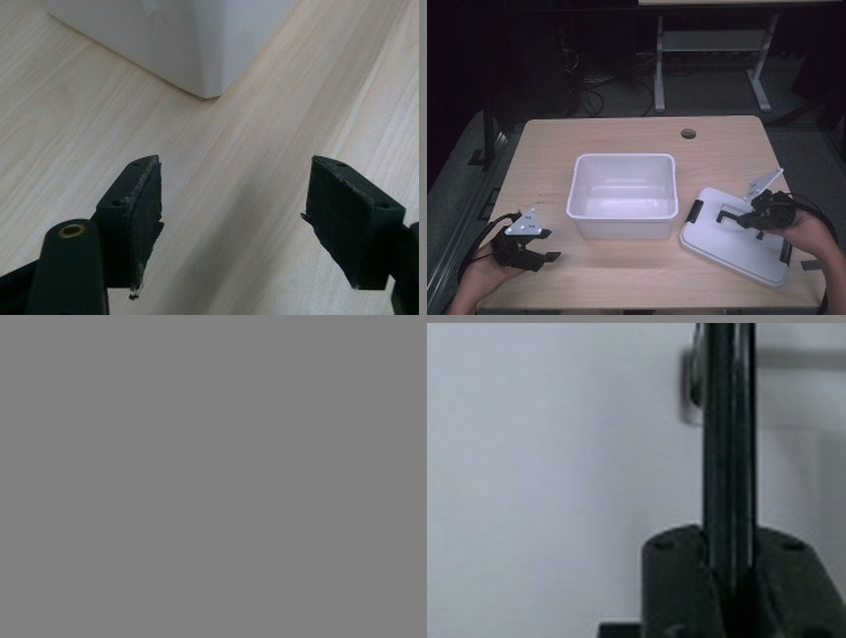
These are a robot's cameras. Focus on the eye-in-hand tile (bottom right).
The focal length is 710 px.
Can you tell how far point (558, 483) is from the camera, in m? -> 0.170
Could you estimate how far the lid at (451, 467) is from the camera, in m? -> 0.171
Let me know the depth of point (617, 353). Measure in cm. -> 17.8
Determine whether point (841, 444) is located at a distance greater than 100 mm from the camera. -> Yes.
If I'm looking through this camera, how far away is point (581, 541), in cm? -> 16.6
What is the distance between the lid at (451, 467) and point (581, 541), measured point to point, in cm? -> 3.6
